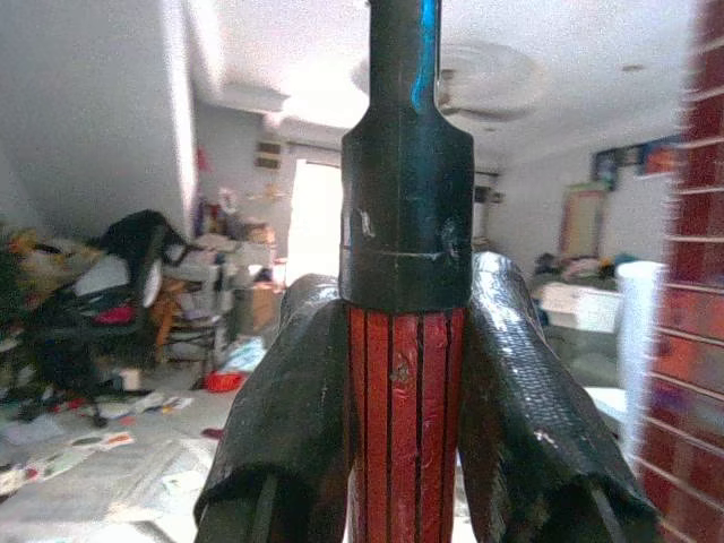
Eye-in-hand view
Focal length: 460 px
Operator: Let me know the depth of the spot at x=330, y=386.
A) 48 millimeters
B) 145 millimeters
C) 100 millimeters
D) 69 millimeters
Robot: D
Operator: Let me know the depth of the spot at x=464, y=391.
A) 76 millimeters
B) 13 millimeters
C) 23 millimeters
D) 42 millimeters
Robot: A
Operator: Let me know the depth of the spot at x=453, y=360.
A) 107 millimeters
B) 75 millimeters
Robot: B
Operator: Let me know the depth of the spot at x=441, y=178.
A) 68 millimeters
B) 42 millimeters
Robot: A
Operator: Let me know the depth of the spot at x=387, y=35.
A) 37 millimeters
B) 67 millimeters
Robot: B
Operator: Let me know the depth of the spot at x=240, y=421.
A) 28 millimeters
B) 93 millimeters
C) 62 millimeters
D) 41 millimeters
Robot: C
